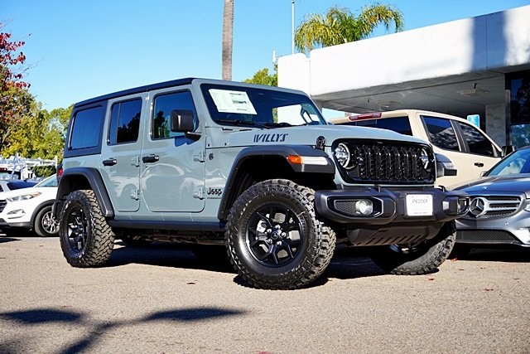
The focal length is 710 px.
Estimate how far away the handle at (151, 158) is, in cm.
666.9
